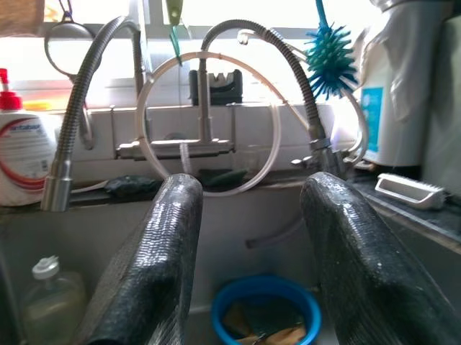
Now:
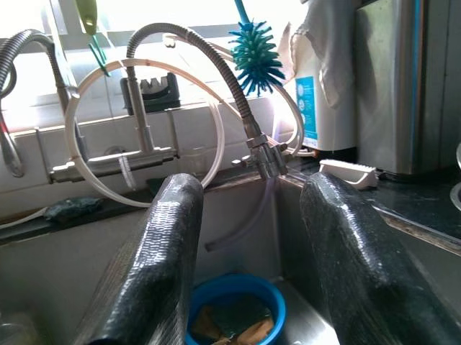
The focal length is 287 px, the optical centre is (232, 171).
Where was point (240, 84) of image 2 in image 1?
[311, 85]
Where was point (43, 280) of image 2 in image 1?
[96, 247]
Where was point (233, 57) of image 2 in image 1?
[307, 59]
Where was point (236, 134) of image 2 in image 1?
[293, 137]
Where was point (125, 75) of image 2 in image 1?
[196, 67]
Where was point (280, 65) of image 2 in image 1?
[355, 71]
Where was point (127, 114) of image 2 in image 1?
[191, 104]
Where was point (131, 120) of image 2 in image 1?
[196, 110]
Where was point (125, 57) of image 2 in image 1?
[200, 50]
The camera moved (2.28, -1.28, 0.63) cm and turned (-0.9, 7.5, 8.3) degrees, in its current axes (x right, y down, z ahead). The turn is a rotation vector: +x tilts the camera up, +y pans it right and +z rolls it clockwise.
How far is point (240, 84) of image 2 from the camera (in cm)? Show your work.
In image 1: (311, 85)
Lens distortion: small
Corrected for the turn = (311, 85) rotated by (0.9, -7.5, -8.3) degrees = (259, 75)
Shift in x = 259 - 240 = 19 px
Pixels from centre = 259 - 232 = 27 px
Depth = (focal length × move right - pixels from centre × move ahead) / shift = (287 × 2.28 - 27 × 0.63) / 19 = (654.36 - 17.01) / 19 = 637.35 / 19 = 33.5 cm
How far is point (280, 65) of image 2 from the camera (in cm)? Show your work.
In image 1: (355, 71)
Lens distortion: small
Corrected for the turn = (355, 71) rotated by (0.9, -7.5, -8.3) degrees = (298, 57)
Shift in x = 298 - 280 = 18 px
Pixels from centre = 298 - 232 = 66 px
Depth = (focal length × move right - pixels from centre × move ahead) / shift = (287 × 2.28 - 66 × 0.63) / 18 = (654.36 - 41.58) / 18 = 612.78 / 18 = 34.0 cm
